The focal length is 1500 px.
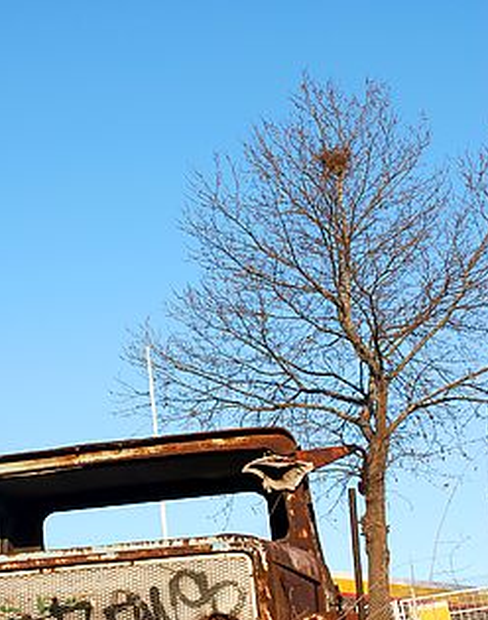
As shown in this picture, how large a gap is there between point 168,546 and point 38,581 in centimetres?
50

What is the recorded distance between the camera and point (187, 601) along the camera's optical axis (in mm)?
5299

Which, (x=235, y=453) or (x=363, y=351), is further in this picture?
(x=363, y=351)

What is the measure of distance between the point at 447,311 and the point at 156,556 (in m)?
10.8

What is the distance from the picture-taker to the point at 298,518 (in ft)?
21.5

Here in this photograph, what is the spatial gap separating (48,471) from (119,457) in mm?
359

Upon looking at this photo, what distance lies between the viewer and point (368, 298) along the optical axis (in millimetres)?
15795

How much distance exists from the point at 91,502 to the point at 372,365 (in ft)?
28.7

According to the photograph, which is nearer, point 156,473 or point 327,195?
point 156,473

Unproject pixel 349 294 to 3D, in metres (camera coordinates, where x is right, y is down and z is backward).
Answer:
(1.11, -0.16, -15.86)

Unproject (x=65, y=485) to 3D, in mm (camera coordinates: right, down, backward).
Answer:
(-842, 828, -7017)

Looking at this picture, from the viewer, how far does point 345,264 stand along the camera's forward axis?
16.0 metres

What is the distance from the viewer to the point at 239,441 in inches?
261

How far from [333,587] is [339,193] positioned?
389 inches

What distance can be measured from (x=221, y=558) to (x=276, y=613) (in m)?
0.28

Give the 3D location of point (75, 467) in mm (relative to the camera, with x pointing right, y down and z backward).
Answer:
(-753, 704, -6649)

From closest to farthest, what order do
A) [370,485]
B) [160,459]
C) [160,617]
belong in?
[160,617] → [160,459] → [370,485]

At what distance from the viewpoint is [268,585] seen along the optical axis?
5277mm

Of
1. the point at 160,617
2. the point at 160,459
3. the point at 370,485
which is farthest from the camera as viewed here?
the point at 370,485

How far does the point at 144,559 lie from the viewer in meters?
5.32

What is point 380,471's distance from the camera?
50.6 feet

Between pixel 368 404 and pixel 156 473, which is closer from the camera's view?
pixel 156 473

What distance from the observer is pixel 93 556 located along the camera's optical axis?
5343 millimetres
